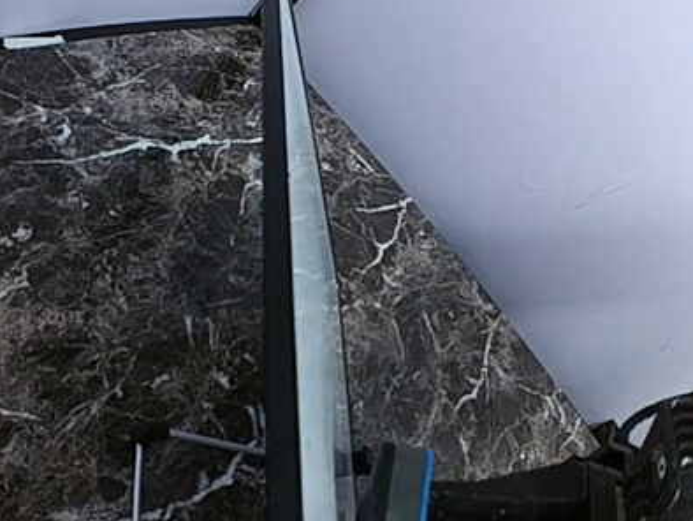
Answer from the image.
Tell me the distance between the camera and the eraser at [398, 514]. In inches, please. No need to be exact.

about 7 inches

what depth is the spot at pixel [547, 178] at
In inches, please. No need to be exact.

about 28 inches

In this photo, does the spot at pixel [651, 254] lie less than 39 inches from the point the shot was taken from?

yes

